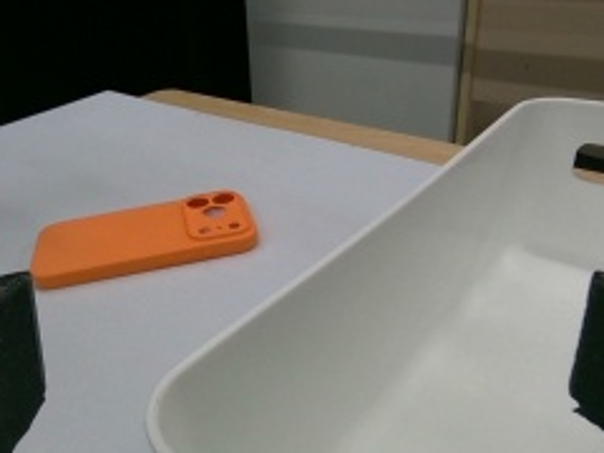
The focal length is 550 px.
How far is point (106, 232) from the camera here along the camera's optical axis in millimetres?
373

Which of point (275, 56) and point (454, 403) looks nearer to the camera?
point (454, 403)

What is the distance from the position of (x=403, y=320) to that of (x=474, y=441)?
0.056 metres

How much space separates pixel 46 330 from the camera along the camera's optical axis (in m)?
0.300

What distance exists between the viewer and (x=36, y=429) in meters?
0.237

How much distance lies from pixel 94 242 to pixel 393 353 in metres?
0.223

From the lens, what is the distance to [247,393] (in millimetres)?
161

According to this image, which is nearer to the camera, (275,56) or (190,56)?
(190,56)

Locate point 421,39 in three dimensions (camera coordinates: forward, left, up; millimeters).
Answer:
(1523, -316, 502)

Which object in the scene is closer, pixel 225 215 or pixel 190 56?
pixel 225 215

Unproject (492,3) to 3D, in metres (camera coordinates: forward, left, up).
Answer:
(1.398, -0.459, 0.541)

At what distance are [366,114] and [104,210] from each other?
4.556 feet

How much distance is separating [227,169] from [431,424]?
311 millimetres

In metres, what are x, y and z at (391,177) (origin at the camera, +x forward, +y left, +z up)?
(0.451, -0.071, 0.039)

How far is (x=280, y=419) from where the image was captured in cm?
17.9

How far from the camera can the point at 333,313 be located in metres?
0.189

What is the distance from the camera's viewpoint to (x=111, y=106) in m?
0.680

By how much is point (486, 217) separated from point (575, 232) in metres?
0.060

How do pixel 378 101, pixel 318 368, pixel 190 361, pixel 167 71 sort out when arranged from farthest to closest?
1. pixel 378 101
2. pixel 167 71
3. pixel 318 368
4. pixel 190 361

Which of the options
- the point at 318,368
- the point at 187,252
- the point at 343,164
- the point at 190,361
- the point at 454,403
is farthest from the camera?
the point at 343,164

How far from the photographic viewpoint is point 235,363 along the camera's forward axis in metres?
0.153

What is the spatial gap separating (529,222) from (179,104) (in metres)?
0.515

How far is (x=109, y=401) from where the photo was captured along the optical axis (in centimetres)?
25.1
